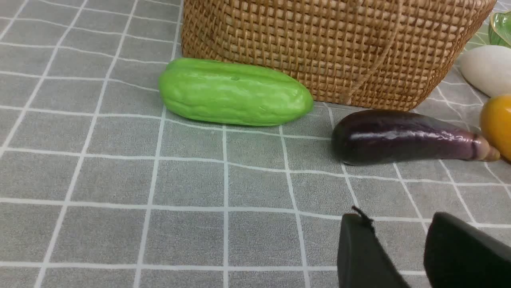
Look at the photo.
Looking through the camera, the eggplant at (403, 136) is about 11.1 in away.
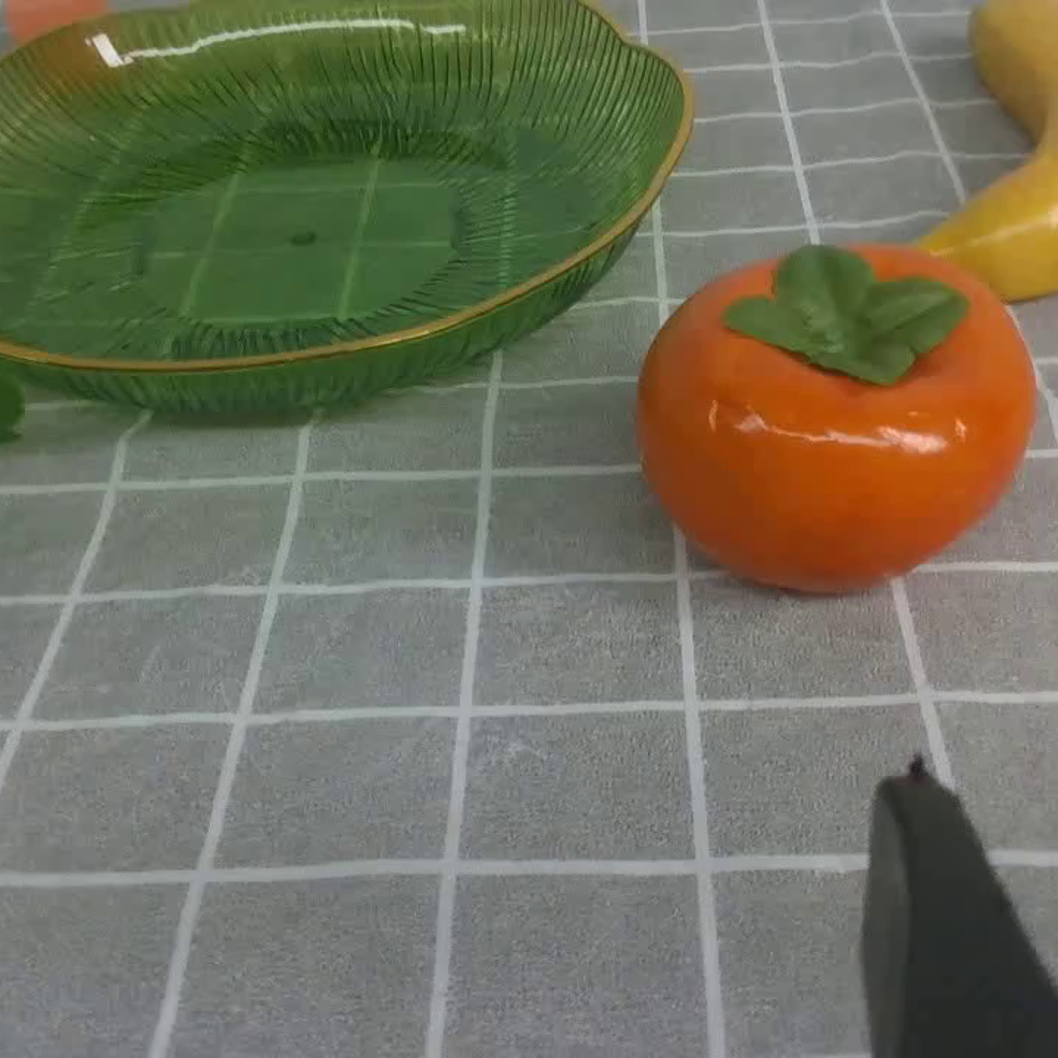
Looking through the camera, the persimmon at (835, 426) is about 9.9 in away.
